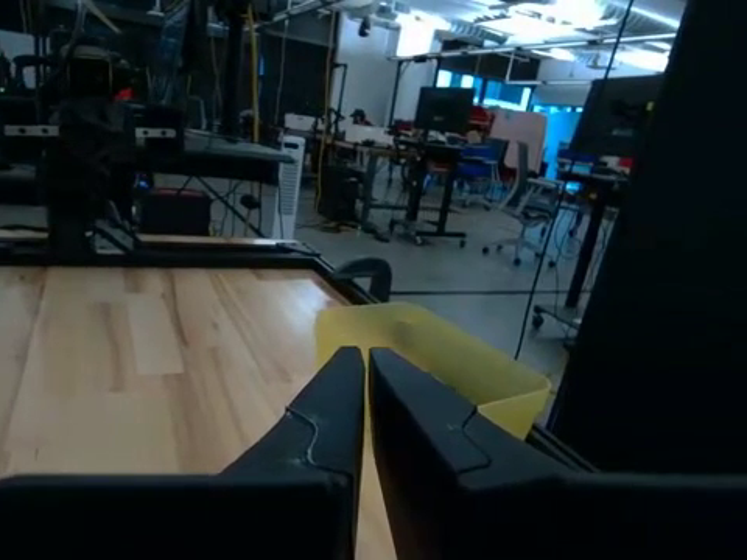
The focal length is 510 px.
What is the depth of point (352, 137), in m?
5.342
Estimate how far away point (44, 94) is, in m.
0.534
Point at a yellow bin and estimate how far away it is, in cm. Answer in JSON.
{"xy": [486, 375], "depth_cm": 45.4}
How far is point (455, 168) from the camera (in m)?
4.748
